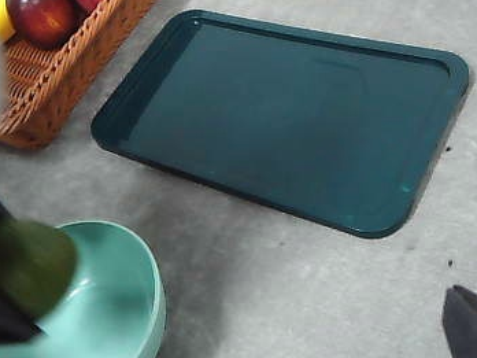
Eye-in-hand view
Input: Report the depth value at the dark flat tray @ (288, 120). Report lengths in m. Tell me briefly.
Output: Roughly 0.461 m.
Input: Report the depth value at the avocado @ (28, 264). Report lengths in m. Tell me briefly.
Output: Roughly 0.298 m.
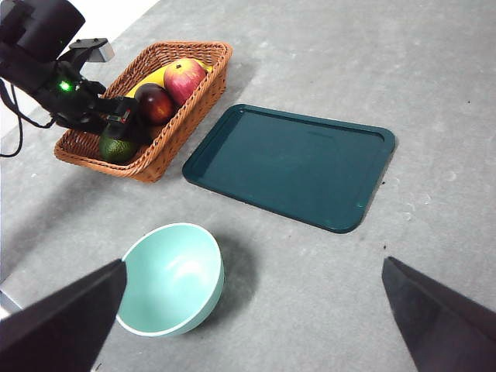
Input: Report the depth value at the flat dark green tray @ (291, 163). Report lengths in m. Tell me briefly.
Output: Roughly 0.467 m.
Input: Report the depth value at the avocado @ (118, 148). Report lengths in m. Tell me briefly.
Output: Roughly 0.514 m.
